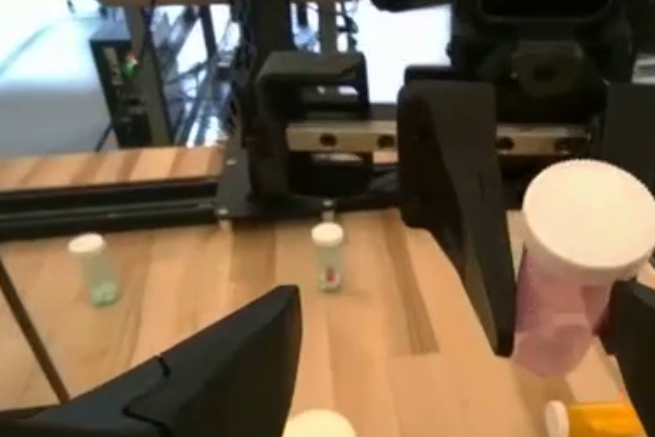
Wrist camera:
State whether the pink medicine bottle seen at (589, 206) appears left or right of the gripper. right
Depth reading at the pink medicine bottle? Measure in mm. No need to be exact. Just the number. 110
